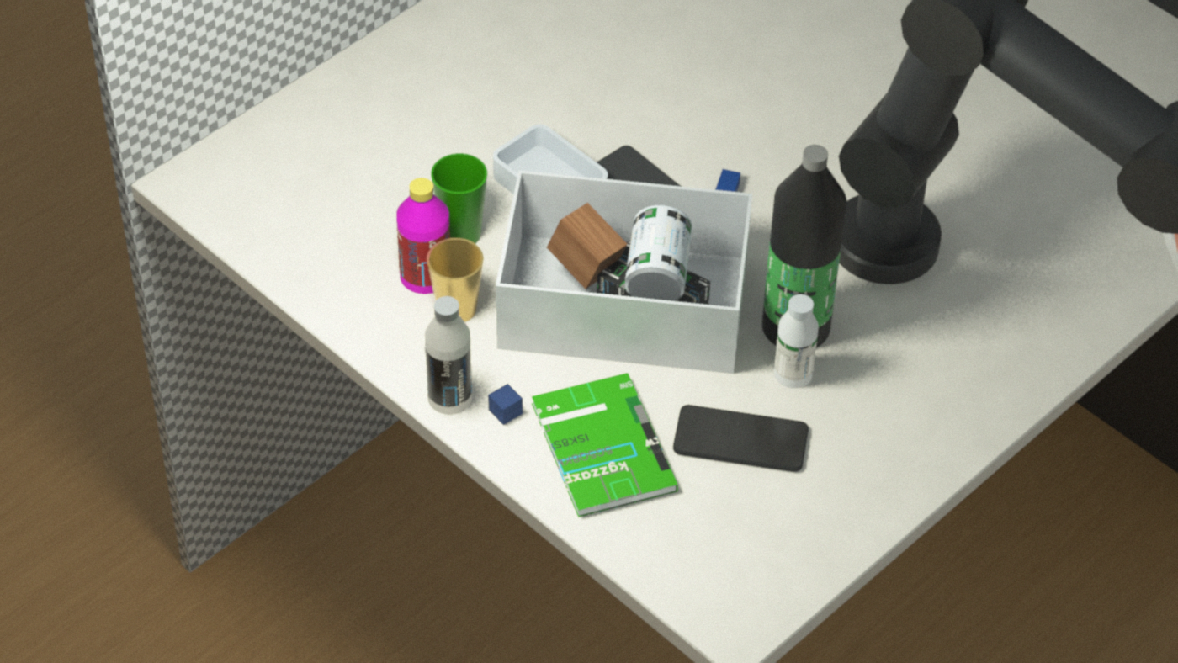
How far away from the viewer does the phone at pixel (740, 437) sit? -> 3.23 m.
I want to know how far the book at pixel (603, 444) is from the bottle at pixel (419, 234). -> 0.36 m.
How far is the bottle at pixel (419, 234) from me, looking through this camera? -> 3.30 m.
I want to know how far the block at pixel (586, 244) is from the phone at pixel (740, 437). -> 0.31 m.
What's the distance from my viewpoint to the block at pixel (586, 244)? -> 3.30 m.
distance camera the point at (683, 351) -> 3.29 m.
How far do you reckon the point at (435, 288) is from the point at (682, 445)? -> 0.38 m.
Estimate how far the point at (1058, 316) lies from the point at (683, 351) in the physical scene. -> 0.49 m.
